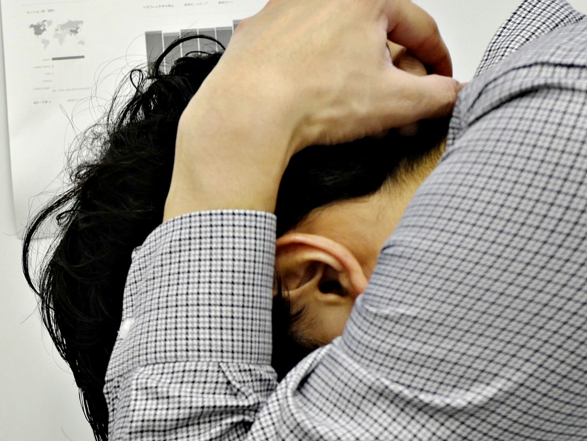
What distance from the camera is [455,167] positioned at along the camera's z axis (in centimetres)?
48

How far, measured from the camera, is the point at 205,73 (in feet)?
2.35

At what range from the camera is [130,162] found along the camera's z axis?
2.18ft

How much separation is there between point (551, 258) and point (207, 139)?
8.7 inches

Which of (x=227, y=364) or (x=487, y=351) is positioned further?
(x=227, y=364)

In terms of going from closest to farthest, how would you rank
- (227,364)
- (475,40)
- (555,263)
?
(555,263), (227,364), (475,40)

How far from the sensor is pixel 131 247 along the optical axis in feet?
2.13

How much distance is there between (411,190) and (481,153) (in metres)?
0.16

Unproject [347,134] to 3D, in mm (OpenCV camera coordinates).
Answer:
(32, -50, 611)

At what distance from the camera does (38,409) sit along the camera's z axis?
3.06 ft

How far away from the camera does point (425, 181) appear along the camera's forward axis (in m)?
0.53

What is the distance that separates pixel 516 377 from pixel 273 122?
0.69 ft

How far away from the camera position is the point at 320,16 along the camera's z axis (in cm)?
63

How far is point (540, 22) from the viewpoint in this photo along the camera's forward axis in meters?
0.64

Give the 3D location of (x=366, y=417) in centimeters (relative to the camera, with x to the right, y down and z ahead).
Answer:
(3, 9, 46)

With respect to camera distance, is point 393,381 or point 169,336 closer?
point 393,381

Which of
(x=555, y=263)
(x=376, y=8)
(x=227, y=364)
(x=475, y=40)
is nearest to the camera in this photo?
(x=555, y=263)

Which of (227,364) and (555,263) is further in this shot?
(227,364)

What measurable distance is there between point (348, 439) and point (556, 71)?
7.5 inches

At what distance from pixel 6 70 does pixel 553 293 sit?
2.09 feet

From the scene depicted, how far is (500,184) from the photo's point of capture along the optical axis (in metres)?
0.45

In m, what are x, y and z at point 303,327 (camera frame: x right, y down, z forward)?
(0.01, 0.07, 0.63)

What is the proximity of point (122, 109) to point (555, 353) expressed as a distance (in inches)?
19.3
